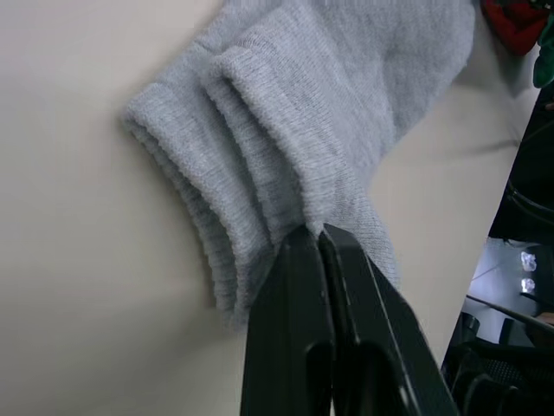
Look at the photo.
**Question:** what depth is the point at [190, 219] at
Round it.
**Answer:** about 4 inches

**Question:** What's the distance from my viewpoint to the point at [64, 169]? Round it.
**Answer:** about 3 inches

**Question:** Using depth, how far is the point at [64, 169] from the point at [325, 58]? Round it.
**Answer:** about 3 inches

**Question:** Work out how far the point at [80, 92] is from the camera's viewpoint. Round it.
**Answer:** about 3 inches

